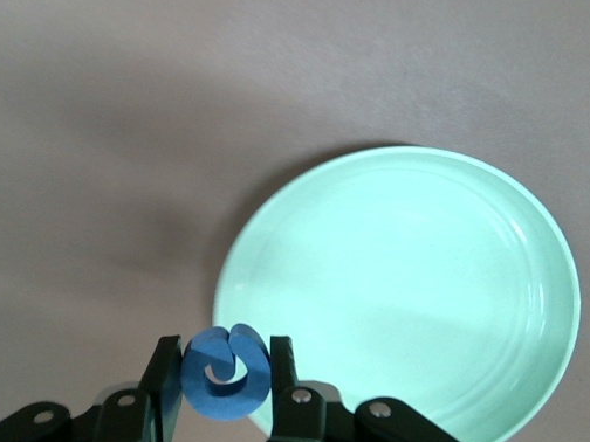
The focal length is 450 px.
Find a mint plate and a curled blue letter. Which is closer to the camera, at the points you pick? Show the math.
Mint plate: at (404, 288), depth ≈ 26.5 cm
Curled blue letter: at (225, 373), depth ≈ 14.7 cm
Compare the depths: 14.7 < 26.5
Closer: curled blue letter
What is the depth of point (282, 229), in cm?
25.5
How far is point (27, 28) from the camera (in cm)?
24.8
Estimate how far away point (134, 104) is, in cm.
25.5
